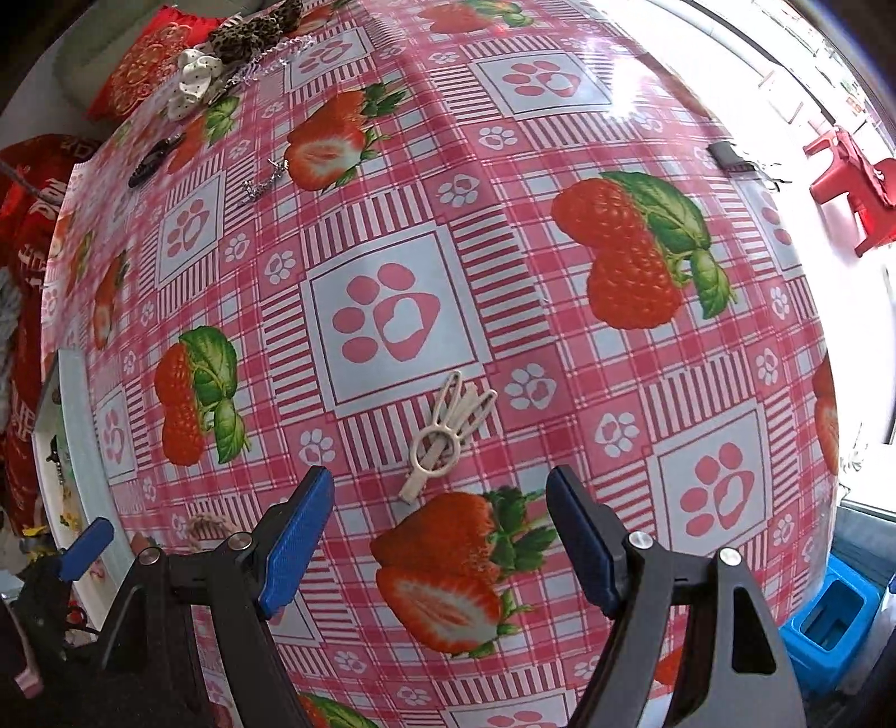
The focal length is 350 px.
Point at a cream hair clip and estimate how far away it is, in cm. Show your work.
Pixel: (448, 437)
Edge pixels: (402, 500), (474, 385)
Span in the image = sqrt((474 - 402)**2 + (500 - 385)**2) = 136 px
True span ~ 5.4 cm
Distance = focal length * true span / span in the image = 350 * 5.4 / 136 = 13.9 cm
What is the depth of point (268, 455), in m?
0.154
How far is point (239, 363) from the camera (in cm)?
16.0
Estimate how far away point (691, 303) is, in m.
0.124
